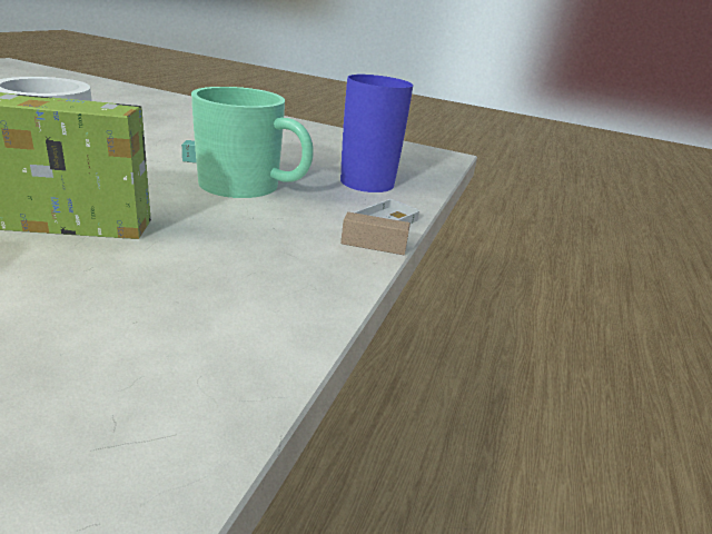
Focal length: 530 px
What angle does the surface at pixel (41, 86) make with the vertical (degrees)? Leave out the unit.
0
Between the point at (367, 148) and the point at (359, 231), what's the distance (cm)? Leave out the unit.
13.1
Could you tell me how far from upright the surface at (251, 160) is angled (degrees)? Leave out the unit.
3
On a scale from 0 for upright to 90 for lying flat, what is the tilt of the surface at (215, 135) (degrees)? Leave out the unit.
2
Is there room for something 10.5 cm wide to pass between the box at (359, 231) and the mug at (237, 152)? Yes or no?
No
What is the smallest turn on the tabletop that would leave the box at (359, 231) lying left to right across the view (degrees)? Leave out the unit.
10
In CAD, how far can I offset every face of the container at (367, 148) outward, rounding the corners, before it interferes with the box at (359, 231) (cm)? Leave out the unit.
10.9
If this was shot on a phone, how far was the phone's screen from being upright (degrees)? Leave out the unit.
28
